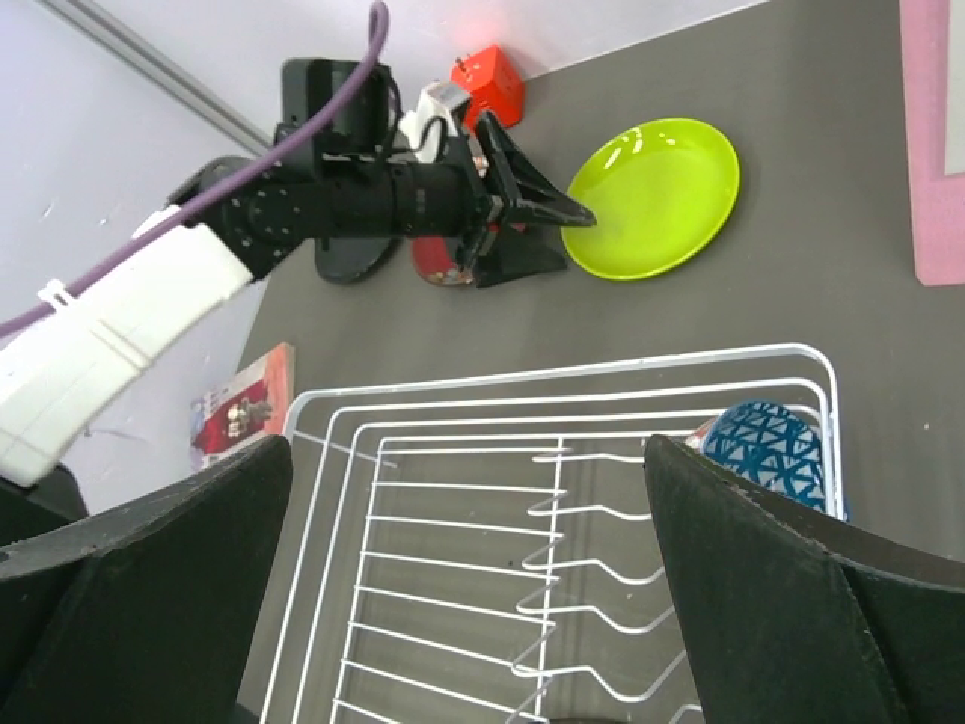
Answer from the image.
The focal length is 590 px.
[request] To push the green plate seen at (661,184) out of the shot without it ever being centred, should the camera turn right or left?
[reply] Left.
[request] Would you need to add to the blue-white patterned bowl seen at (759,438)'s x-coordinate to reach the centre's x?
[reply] No.
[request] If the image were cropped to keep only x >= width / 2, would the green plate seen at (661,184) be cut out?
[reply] No.
